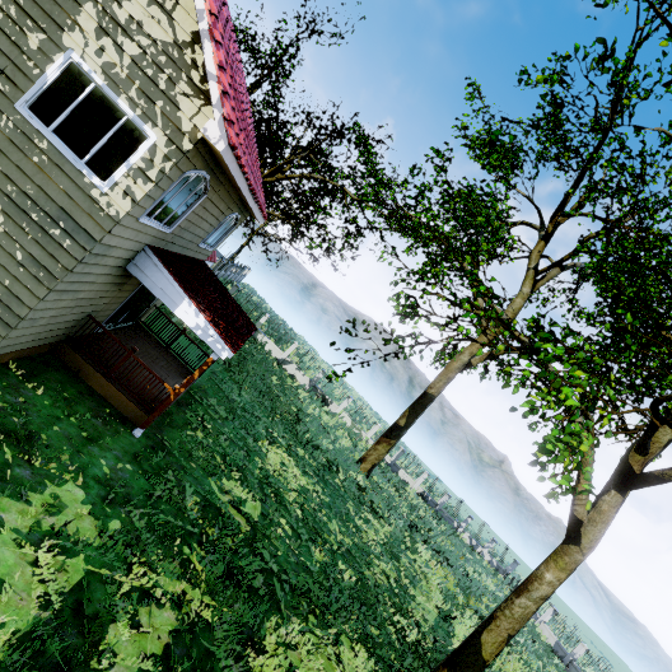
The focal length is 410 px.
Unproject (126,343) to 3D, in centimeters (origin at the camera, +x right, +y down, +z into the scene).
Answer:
(-655, 23, 1263)

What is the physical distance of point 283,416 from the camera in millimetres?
21871

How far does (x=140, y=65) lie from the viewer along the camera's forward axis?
713 cm

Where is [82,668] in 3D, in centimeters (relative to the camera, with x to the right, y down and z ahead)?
(-326, 427, 515)

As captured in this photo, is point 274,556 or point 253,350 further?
point 253,350

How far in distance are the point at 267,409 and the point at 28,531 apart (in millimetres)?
14793

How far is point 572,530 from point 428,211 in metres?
11.0

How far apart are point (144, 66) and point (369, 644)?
47.1 ft

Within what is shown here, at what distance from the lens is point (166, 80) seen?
7210mm

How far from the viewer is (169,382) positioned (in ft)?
42.3

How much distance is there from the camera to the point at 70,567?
6.07 meters

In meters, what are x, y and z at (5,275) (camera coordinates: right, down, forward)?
(-6.00, -1.09, 7.32)

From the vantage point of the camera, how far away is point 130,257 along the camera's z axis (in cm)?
919

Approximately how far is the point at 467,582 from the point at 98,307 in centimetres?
2502

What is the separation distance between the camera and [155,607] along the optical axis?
21.9 feet

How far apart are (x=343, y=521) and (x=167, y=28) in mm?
16406

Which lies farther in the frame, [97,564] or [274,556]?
[274,556]

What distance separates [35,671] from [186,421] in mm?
8214

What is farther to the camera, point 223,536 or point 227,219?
point 227,219

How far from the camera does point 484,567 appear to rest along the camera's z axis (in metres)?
32.5

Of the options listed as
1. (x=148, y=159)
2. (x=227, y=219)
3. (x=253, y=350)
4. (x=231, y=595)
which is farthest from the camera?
(x=253, y=350)

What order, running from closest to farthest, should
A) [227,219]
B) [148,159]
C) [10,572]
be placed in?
[10,572]
[148,159]
[227,219]

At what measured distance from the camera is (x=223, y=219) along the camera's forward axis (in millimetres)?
12838
